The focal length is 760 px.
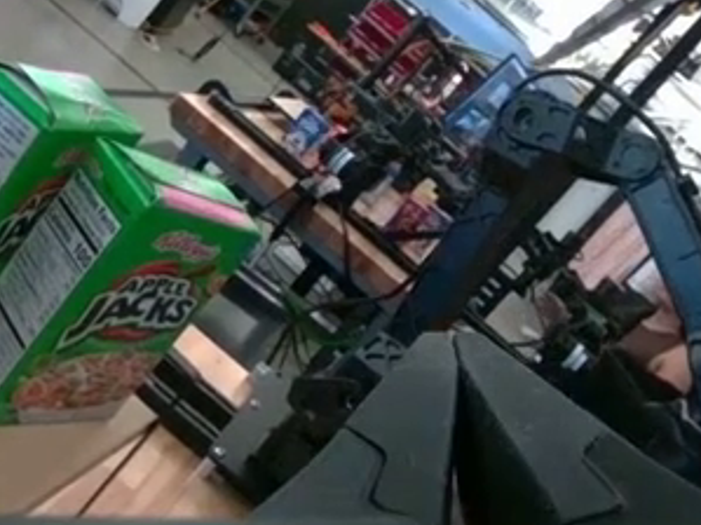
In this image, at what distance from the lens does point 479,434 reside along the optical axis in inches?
3.31

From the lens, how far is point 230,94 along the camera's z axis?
6.149 ft

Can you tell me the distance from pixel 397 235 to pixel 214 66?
372.6 centimetres

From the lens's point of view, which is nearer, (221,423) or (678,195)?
(678,195)

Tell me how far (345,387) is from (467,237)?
0.525ft

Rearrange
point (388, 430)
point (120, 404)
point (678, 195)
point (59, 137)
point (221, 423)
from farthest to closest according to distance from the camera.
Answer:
point (221, 423) > point (678, 195) > point (120, 404) > point (59, 137) > point (388, 430)

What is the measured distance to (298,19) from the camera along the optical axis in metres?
4.935

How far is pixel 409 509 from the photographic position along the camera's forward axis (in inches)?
2.34

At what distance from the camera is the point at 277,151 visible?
68.26 inches

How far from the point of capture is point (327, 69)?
502.1 centimetres

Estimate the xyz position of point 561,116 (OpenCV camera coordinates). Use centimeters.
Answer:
(16.6, -11.5, 58.5)

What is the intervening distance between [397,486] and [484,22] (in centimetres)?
490.7

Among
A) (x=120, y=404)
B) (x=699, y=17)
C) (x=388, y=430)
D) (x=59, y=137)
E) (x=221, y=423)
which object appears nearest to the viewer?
(x=388, y=430)

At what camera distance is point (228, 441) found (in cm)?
66.6

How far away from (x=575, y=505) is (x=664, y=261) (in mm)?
522

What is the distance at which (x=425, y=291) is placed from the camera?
640mm

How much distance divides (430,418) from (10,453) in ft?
0.932

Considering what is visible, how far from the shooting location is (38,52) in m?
3.721

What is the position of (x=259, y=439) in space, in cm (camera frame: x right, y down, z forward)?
(-8.0, 15.7, 68.7)

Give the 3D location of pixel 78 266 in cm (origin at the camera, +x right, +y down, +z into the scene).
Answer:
(-10.3, 0.1, 29.6)

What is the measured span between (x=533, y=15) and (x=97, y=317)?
470.3 centimetres

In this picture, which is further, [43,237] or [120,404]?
[120,404]
